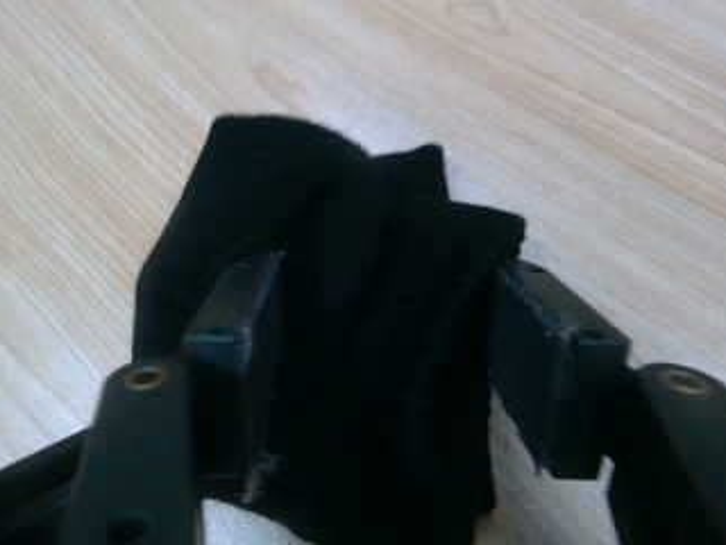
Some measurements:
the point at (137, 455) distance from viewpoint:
5.2 cm.
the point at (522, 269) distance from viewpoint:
9.1 cm.
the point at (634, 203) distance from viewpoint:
12.9 cm.
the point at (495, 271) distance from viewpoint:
9.2 cm.
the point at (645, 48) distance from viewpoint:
14.6 cm.
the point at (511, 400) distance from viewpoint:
8.5 cm.
